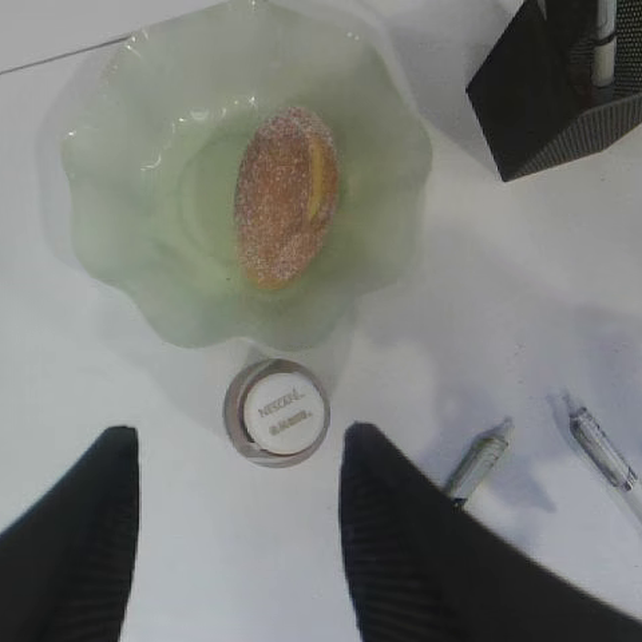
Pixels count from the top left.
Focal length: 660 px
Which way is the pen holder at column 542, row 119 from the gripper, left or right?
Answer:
Right.
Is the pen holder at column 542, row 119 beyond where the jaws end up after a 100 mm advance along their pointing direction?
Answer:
Yes.
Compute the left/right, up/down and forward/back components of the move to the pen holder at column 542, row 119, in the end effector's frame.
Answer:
173 mm to the right, 33 mm up, 285 mm forward.
